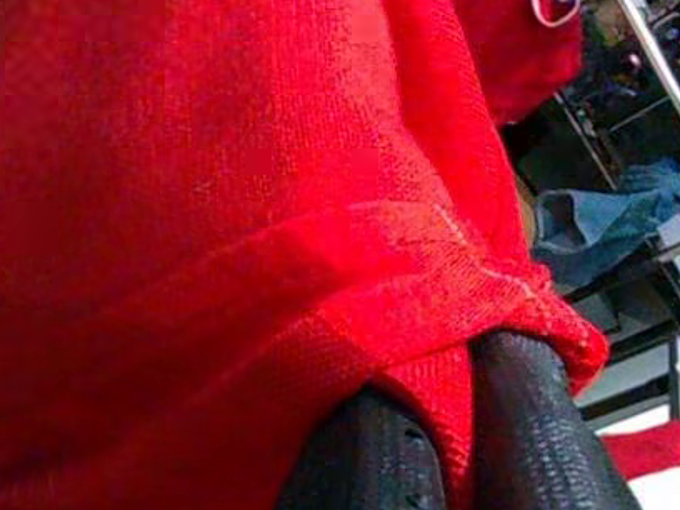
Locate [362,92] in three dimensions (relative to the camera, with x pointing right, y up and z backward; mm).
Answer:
(3, 22, -92)

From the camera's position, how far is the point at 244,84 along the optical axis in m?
0.090

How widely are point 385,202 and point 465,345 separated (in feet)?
0.061

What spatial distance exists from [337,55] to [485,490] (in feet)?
0.198

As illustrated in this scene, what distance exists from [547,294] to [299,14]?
2.00 inches

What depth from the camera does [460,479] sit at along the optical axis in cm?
6.3

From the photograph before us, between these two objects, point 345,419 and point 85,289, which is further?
point 85,289

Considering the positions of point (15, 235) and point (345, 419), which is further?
point (15, 235)

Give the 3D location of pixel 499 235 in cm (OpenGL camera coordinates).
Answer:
(2.7, 0.3, -11.4)

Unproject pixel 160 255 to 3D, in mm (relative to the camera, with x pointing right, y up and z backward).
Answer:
(-21, 0, -83)

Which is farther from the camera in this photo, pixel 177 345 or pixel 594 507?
pixel 177 345

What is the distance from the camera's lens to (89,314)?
85 millimetres

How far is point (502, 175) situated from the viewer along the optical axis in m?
0.119

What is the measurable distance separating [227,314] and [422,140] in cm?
5.7

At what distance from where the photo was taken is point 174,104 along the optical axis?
0.091 metres

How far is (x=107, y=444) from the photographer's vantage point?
0.285 ft

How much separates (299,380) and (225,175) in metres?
0.030

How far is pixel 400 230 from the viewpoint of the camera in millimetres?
75

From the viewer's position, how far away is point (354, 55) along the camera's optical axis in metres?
0.095

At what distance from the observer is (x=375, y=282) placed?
0.233 feet

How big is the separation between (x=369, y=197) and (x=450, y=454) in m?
0.031
